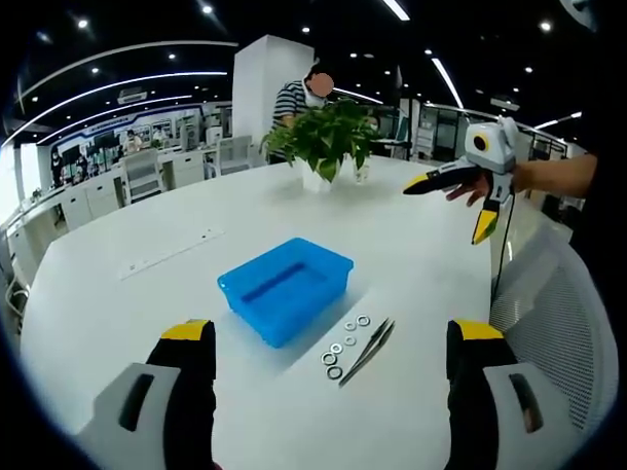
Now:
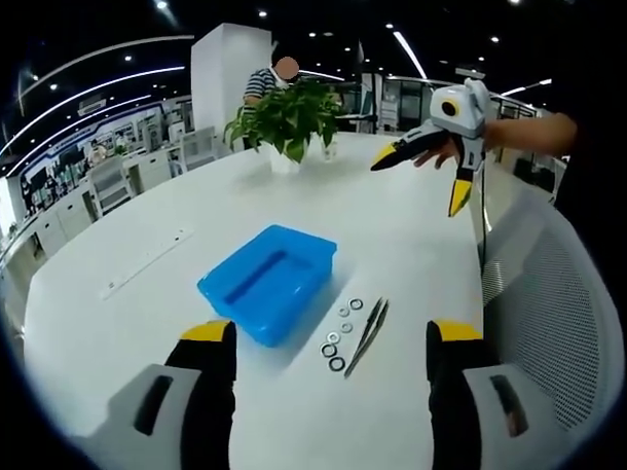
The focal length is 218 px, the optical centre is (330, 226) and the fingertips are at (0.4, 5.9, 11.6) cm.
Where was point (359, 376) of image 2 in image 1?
[356, 386]
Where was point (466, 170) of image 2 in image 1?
[493, 201]
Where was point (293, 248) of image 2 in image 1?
[312, 261]
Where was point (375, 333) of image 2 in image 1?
[377, 350]
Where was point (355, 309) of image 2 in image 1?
[362, 325]
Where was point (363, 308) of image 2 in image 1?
[369, 325]
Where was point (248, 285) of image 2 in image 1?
[265, 288]
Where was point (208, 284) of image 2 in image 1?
[227, 281]
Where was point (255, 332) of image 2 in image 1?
[264, 332]
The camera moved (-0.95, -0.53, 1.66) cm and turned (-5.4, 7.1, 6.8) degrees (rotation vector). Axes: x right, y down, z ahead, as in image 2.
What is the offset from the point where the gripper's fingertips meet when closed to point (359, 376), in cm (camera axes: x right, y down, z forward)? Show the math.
Match in image 1: (356, 386)
Lens distortion: too large to triangulate
Estimated depth ≈ 19.0 cm
Right of the camera ≈ 3.0 cm
Down from the camera ≈ 15.9 cm
Offset = (right, down, depth) - fingertips = (3.0, 15.9, 19.0) - (0.4, 5.9, 11.6) = (2.6, 10.0, 7.4) cm
Is that point where the fingertips would close? no
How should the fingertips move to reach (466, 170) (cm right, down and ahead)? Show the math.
Match in image 1: (493, 201)
Lens distortion: too large to triangulate
Estimated depth ≈ 24.1 cm
Right of the camera ≈ 17.9 cm
Down from the camera ≈ -7.5 cm
Offset = (right, down, depth) - fingertips = (17.9, -7.5, 24.1) - (0.4, 5.9, 11.6) = (17.5, -13.4, 12.5) cm
Is that point where the fingertips would close? no
